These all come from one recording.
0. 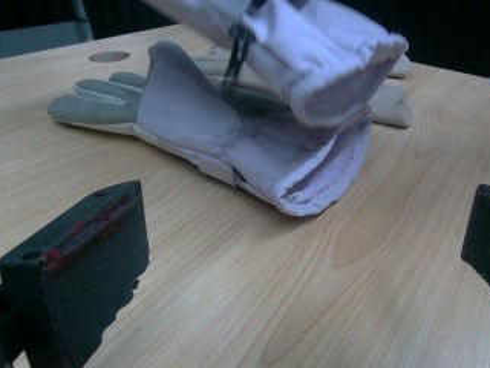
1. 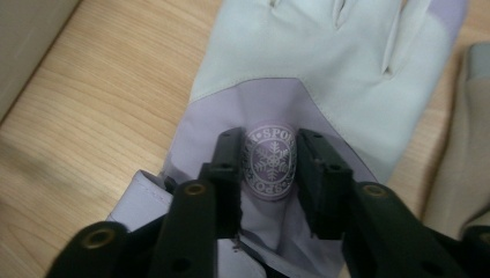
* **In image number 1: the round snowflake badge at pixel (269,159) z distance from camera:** 10.2 cm.
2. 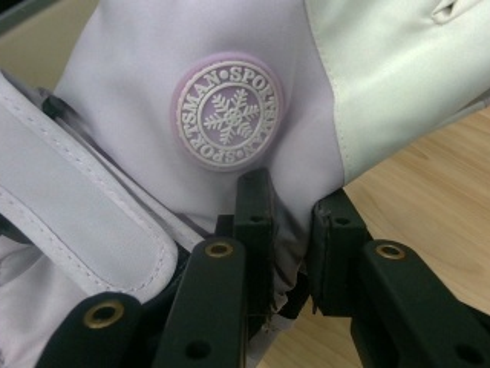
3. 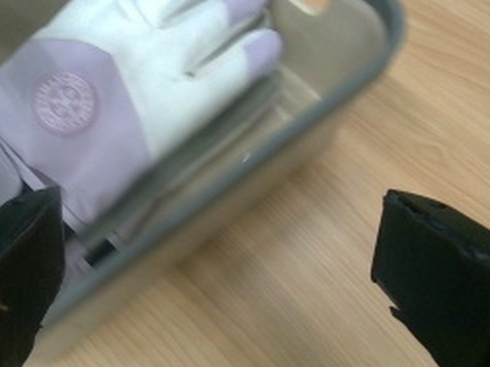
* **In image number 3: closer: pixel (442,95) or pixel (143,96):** Pixel (143,96).
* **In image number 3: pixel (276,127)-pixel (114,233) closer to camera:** Pixel (114,233).
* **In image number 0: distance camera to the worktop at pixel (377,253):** 16.6 cm.
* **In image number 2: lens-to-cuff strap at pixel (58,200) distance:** 7.4 cm.
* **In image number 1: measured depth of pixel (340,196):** 7.3 cm.
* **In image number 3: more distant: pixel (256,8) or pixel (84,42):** Pixel (256,8).
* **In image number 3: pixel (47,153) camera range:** 18.7 cm.
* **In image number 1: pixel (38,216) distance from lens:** 19.1 cm.
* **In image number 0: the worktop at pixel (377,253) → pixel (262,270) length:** 6.0 cm.
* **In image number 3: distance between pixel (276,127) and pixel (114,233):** 12.3 cm.
